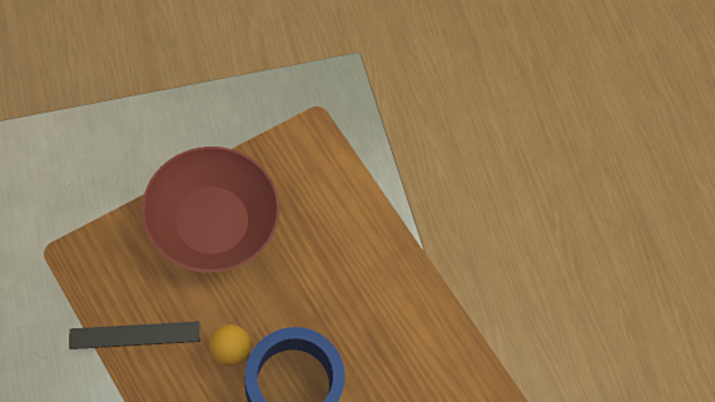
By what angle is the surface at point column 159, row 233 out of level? 51 degrees
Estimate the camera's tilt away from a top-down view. 24 degrees
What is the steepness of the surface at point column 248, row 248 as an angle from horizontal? 49 degrees
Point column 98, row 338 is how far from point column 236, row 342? 148 mm
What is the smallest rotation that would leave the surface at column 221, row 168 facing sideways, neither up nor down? 43 degrees
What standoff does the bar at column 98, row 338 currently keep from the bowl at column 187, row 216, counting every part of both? 54 mm
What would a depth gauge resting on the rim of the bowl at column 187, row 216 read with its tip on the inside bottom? 36 mm
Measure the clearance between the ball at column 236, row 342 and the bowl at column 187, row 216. 55 mm
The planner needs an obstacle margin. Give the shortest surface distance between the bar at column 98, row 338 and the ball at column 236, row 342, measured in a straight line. 15 mm
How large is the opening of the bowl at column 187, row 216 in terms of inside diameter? 140 mm
